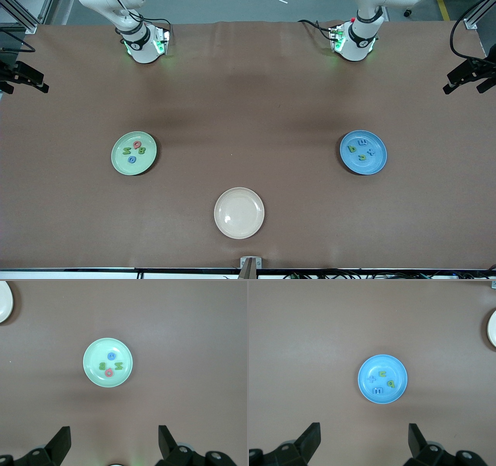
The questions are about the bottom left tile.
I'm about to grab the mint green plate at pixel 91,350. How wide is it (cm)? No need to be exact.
20 centimetres.
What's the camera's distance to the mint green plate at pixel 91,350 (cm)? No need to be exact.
61 centimetres.
